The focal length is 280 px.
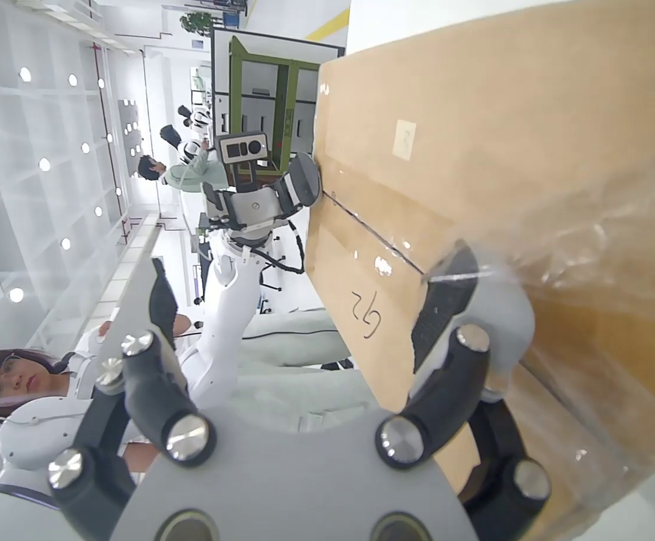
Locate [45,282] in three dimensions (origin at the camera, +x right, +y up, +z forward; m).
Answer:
(-4.665, -0.224, 4.122)

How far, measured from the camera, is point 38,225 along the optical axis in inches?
158.01

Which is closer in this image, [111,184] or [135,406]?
[135,406]

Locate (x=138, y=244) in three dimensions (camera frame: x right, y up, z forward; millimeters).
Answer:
(-4288, 569, 5935)

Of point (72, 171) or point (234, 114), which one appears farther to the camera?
point (72, 171)

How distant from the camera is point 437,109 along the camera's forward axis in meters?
0.14

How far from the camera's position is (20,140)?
3625 millimetres

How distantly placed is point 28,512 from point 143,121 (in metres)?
7.62

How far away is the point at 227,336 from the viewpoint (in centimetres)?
53.0

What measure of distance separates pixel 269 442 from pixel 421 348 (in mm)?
54

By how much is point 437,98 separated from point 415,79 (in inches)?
0.89

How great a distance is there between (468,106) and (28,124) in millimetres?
6519

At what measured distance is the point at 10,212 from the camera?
352.1 cm

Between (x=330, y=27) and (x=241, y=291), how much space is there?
229.0 cm

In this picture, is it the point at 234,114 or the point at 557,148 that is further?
the point at 234,114

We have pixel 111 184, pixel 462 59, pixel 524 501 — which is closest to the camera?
pixel 524 501

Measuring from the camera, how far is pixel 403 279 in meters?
0.19

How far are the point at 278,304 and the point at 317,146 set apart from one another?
386.1 centimetres

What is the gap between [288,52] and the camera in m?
1.51

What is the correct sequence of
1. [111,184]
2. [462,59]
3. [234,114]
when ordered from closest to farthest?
[462,59], [234,114], [111,184]

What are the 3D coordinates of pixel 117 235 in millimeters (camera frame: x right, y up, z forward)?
(-4751, 761, 5817)

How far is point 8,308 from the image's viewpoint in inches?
141.03

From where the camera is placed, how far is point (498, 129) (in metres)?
0.11
